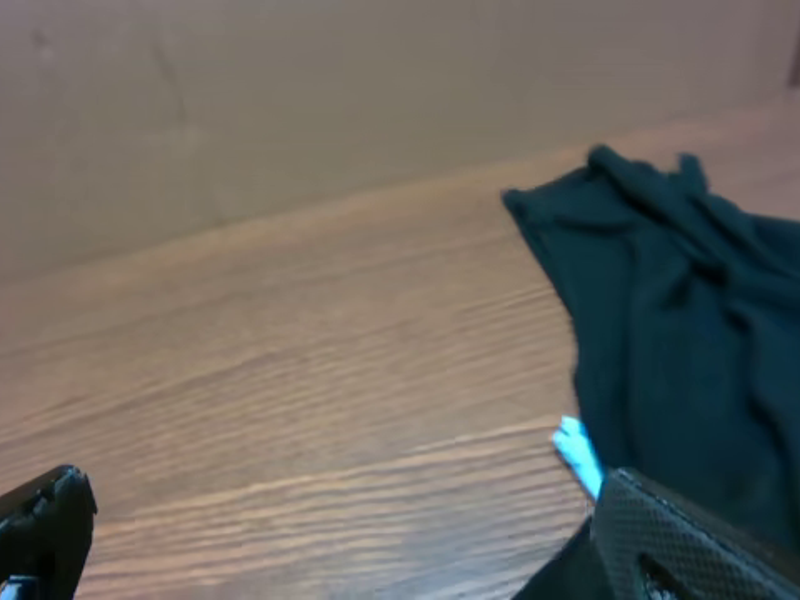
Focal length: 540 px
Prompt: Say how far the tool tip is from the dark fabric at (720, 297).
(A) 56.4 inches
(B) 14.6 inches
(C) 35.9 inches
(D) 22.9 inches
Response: B

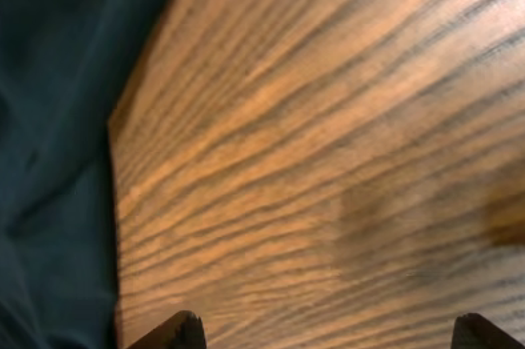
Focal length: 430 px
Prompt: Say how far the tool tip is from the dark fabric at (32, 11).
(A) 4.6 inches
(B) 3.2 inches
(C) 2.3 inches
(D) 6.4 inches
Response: D

